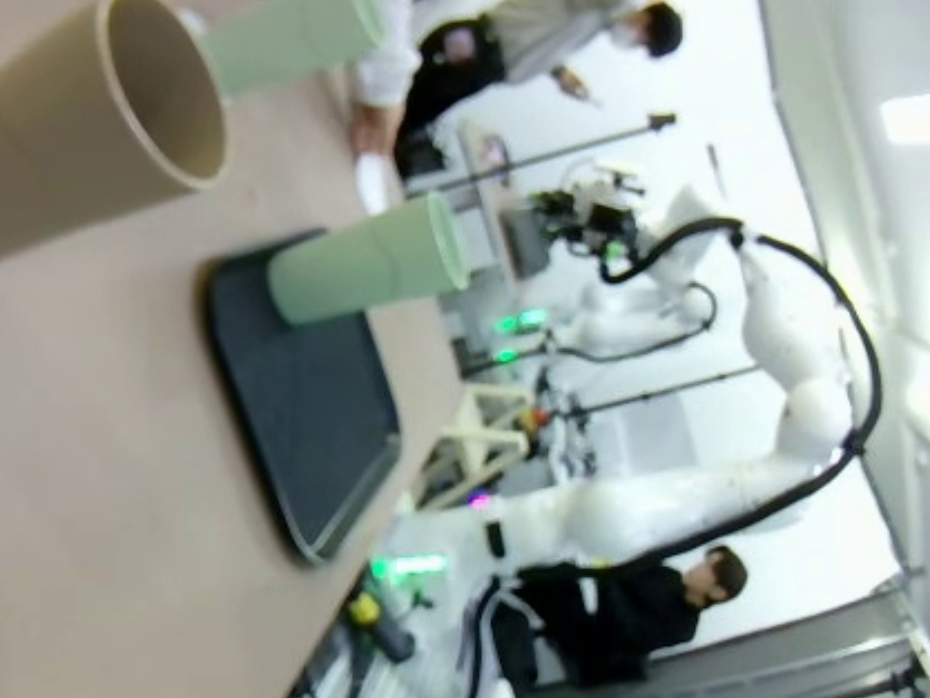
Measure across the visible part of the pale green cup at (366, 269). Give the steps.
True size: about 7.2 cm
Edge pixels: (355, 224), (375, 306)
Size in pixels = sqrt((375 - 355)^2 + (306 - 224)^2) = 84 px
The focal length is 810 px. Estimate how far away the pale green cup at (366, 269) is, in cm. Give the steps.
Depth = focal length * true size / size in pixels = 810 * 7.2 / 84 = 69.4 cm
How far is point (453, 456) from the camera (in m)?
2.380
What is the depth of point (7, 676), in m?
0.344
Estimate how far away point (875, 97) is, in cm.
292.4
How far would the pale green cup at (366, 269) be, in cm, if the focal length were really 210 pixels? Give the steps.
Depth = focal length * true size / size in pixels = 210 * 7.2 / 84 = 18.0 cm
